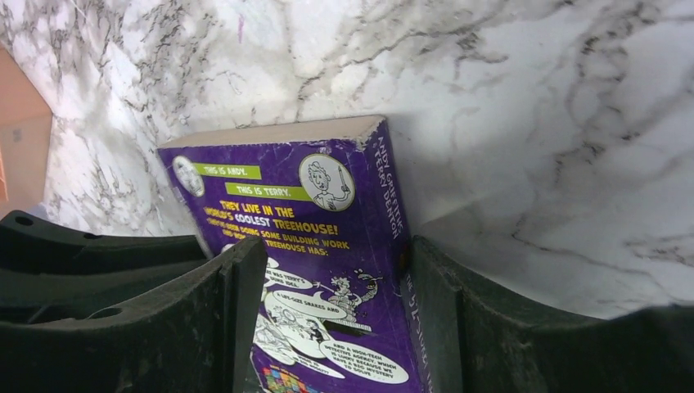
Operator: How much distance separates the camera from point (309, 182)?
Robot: That's 13.1cm.
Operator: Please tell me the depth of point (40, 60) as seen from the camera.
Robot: 28.5cm, roughly.
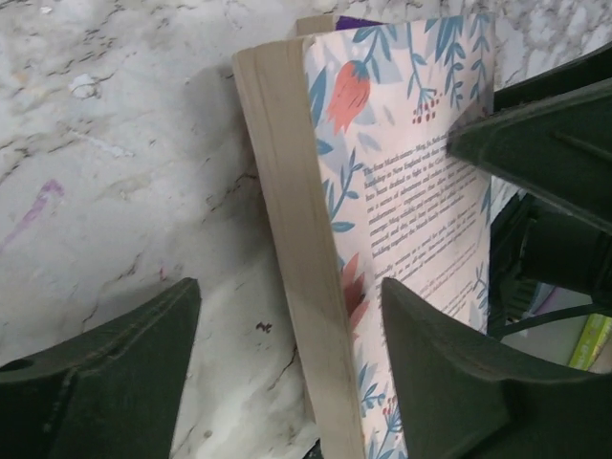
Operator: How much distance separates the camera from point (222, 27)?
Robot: That's 15.1cm.
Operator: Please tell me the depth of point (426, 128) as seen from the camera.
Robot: 16.4cm, roughly.
